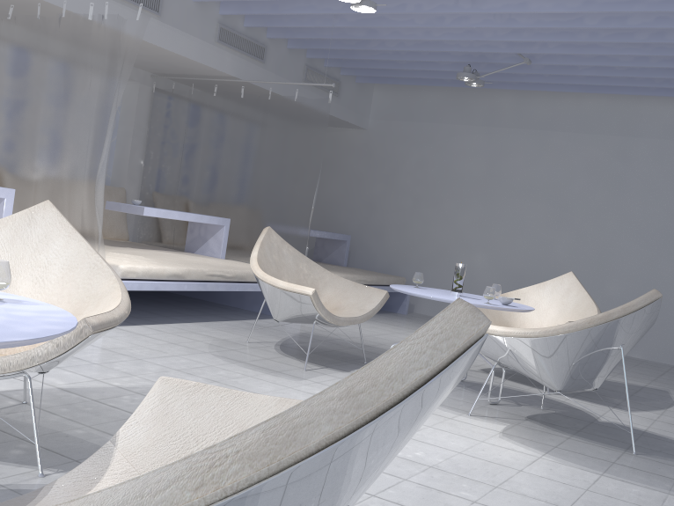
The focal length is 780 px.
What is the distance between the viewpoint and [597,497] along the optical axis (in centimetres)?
279

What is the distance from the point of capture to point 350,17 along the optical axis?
6411mm

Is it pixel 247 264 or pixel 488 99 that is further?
pixel 488 99

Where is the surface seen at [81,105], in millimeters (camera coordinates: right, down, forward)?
(-1557, -900, 4762)

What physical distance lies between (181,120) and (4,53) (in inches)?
89.0

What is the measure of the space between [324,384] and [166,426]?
2624 mm

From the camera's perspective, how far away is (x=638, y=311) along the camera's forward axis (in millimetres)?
3492

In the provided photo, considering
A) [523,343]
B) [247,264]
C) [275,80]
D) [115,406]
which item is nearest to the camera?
[115,406]

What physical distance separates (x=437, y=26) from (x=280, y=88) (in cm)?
203

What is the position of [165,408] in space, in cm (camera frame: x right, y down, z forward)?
(-33, 30, 150)

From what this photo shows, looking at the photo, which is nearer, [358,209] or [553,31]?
[553,31]

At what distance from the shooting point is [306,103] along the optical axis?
6575mm

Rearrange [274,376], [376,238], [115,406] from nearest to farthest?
1. [115,406]
2. [274,376]
3. [376,238]

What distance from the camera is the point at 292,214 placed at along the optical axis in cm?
657

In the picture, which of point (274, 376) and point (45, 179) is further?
point (45, 179)

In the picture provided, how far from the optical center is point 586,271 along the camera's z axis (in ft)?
25.8

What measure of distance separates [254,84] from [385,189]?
238 centimetres

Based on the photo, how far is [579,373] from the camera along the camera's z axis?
11.9 ft

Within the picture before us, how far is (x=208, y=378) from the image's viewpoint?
12.4 feet

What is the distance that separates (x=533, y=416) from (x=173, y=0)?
422cm

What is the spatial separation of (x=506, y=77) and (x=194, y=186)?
10.3 feet

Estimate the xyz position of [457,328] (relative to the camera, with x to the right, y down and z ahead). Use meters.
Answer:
(0.13, 0.08, 0.87)

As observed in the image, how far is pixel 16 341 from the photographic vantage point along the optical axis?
1383 mm
